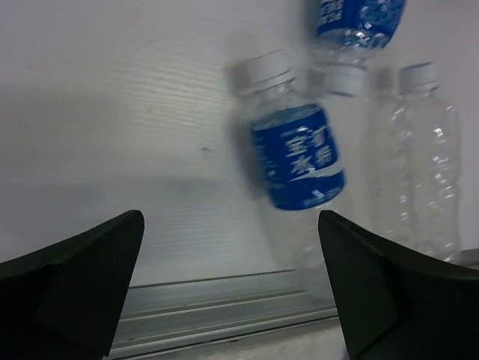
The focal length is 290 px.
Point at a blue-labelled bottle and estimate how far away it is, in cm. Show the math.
Pixel: (295, 144)
Edge pixels: (264, 180), (342, 166)
Size in the image = √((342 - 264)² + (180 - 166)²) = 79 px
Actual size ≈ 5.9 cm
Distance = focal length · actual size / size in the image = 290 · 5.9 / 79 = 21.7 cm
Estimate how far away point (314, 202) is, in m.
0.218
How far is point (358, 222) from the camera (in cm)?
32.2
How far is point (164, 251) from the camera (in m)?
0.241
